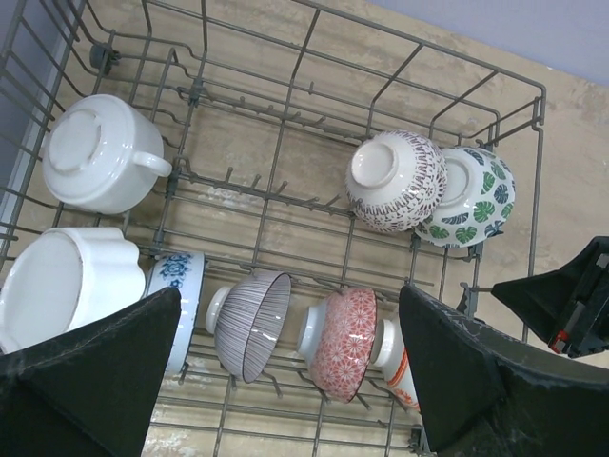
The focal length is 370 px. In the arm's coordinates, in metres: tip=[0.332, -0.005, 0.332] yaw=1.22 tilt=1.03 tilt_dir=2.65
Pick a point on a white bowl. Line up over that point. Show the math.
White bowl: pixel (181, 271)
Where the gripper would land: (249, 297)
Offset right in the picture ≈ -0.061 m
Offset up in the picture ≈ 0.024 m
Picture right, in the arm's axes = (cos(yaw), sin(yaw)) = (cos(1.22), sin(1.22)) = (0.344, 0.939)
Picture up, in the arm's axes = (-sin(yaw), cos(yaw)) = (-0.939, 0.344)
Move = offset right · picture right + offset up · picture up = -0.061 · (0.344, 0.939) + 0.024 · (-0.939, 0.344) = (-0.044, -0.049) m
Goal = tip + move = (0.332, -0.005) + (-0.044, -0.049) = (0.288, -0.054) m
Distance to move = √((-0.044)² + (-0.049)²) = 0.066 m
Already lined up (within 0.02 m)? 0.066 ≥ 0.02, so no
